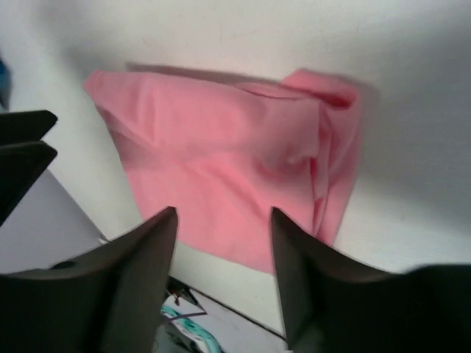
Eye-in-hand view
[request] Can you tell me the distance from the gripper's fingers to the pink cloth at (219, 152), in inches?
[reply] Around 2.8 inches, I'd say.
